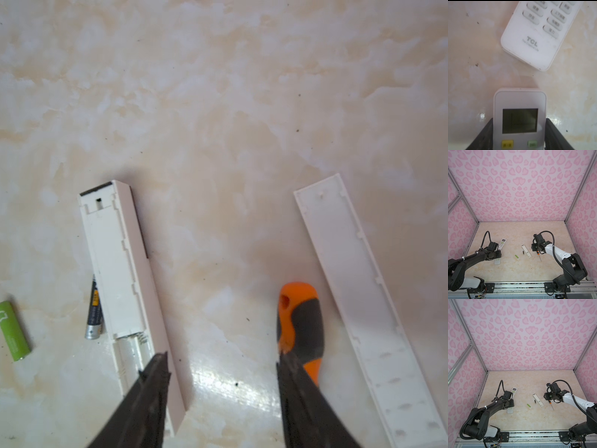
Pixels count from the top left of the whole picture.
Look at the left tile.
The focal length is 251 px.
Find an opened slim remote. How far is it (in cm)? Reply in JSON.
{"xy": [128, 279], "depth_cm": 15.6}
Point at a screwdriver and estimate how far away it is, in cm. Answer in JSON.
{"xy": [300, 322], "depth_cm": 13.2}
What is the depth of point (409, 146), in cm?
14.9
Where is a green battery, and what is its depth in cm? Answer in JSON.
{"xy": [13, 331], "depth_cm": 19.0}
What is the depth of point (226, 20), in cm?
17.6
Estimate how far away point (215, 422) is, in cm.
16.4
